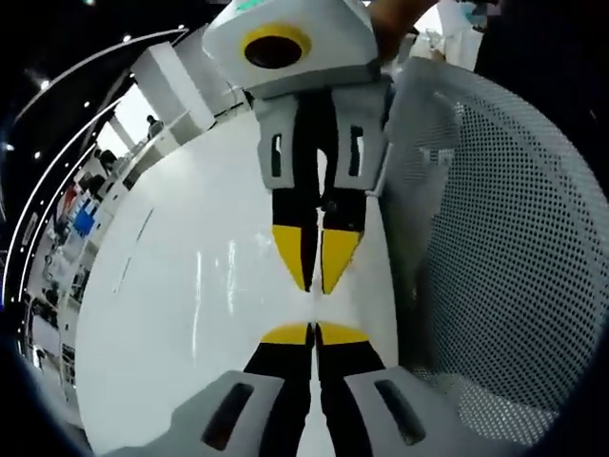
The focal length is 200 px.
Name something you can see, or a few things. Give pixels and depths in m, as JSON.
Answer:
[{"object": "white table", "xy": [190, 286], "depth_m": 0.250}]

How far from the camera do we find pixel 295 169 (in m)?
0.116

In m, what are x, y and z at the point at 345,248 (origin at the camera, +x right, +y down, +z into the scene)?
(0.021, 0.010, 0.116)

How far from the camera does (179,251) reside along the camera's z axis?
12.00 inches

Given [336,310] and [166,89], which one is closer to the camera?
[336,310]

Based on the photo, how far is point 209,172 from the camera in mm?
442

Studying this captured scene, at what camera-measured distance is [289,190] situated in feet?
0.395

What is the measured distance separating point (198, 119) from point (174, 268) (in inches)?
201.29

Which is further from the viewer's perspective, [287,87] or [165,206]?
[165,206]

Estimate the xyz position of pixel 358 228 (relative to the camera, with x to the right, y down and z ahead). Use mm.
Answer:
(27, -1, 112)

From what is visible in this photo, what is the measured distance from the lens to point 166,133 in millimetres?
2849

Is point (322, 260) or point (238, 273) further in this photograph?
point (238, 273)

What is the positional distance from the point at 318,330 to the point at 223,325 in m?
0.157

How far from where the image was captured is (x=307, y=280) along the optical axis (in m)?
0.141

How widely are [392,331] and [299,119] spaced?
0.176 m

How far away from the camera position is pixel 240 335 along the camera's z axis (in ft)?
0.614

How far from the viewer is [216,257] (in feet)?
0.867

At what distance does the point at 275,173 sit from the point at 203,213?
285 millimetres
